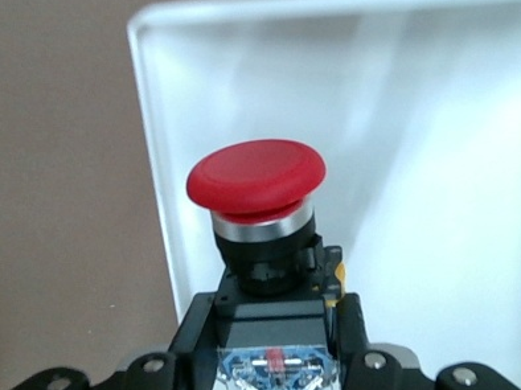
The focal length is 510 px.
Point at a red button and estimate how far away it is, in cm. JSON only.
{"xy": [251, 183], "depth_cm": 13.3}
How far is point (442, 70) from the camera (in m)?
0.164
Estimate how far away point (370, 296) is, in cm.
19.7
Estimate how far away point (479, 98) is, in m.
0.167
